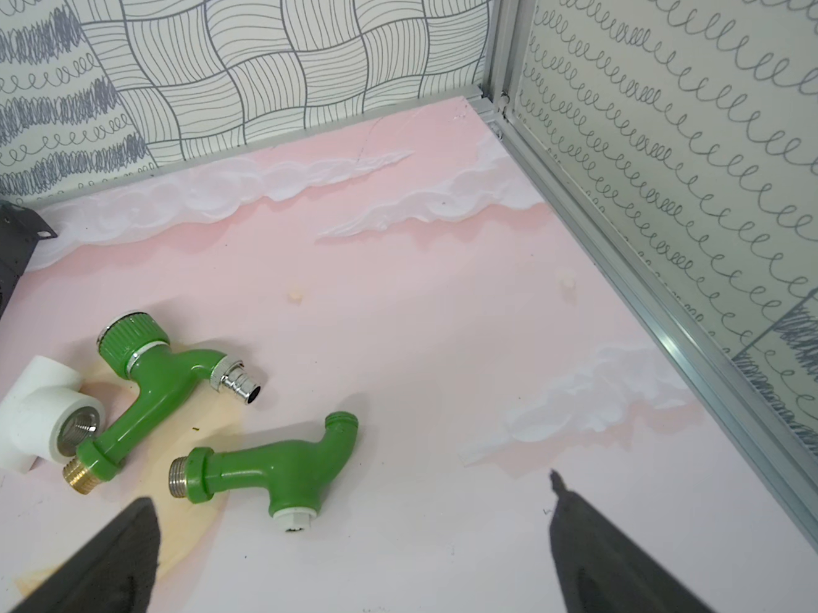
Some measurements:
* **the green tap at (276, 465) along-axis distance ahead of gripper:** 3.9 inches
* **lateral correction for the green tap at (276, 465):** 1.7 inches left
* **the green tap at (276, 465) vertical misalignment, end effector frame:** 3.8 inches down
